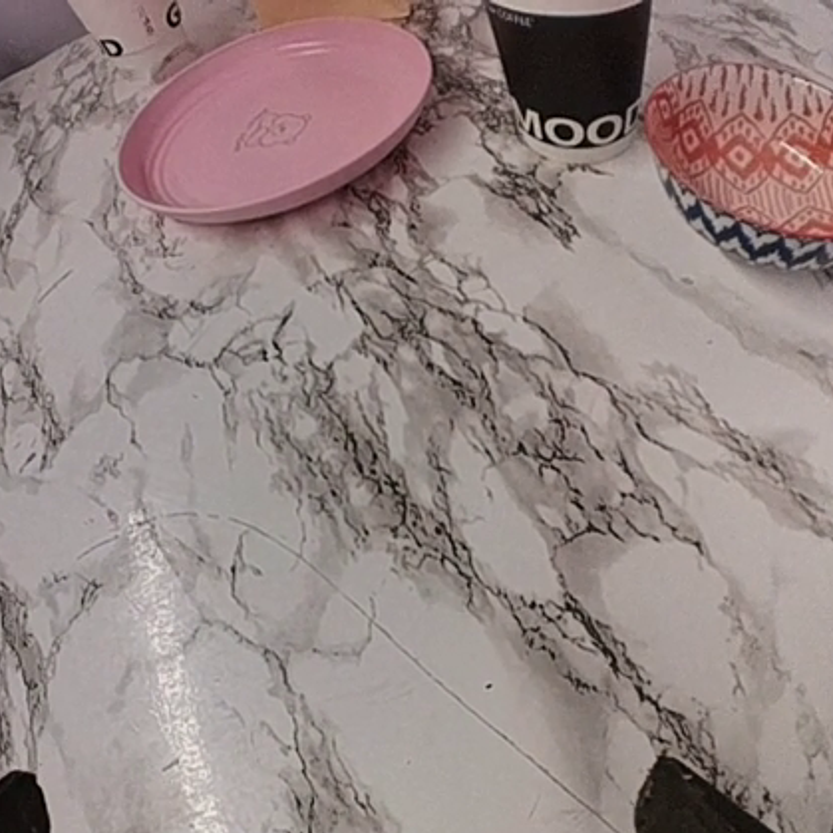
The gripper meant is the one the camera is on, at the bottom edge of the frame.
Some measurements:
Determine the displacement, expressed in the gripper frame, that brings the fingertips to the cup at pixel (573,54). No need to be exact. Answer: 10 cm right, 14 cm up, 24 cm forward
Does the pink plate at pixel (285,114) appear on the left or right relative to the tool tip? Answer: Left
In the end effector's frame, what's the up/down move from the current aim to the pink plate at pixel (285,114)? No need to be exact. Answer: 12 cm up
